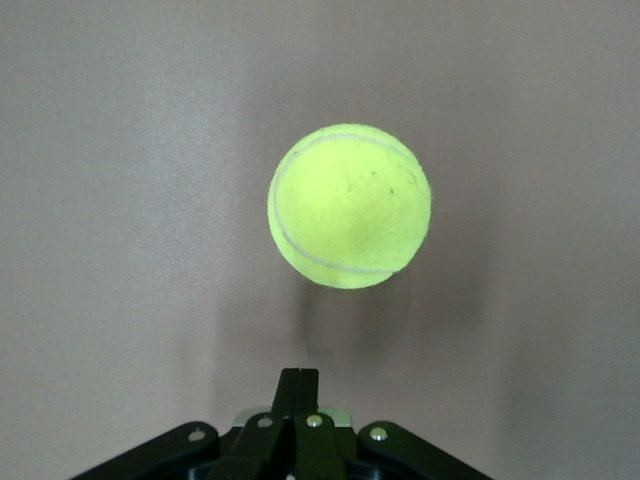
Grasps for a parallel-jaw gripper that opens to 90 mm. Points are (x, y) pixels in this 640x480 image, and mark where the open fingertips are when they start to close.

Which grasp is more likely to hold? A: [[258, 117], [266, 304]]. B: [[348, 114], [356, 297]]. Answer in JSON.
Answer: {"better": "B", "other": "slips"}

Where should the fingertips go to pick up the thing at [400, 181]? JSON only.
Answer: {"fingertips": [[337, 306], [346, 105]]}

